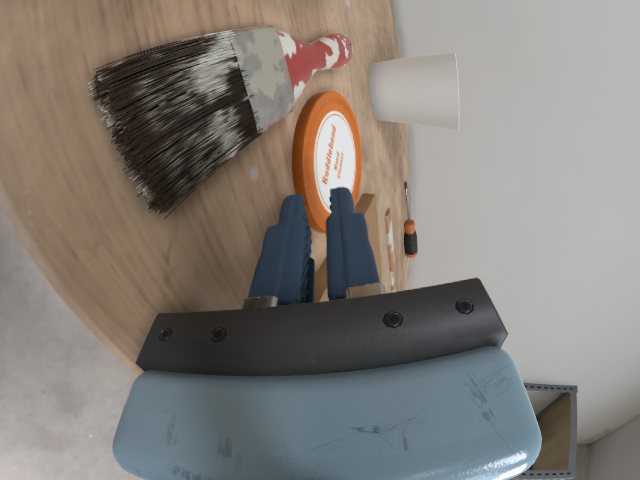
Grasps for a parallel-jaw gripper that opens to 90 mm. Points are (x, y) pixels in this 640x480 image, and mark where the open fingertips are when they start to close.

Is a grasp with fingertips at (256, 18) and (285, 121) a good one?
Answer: Yes

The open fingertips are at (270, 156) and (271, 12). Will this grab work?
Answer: Yes

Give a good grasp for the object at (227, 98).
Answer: [[267, 17], [293, 115]]

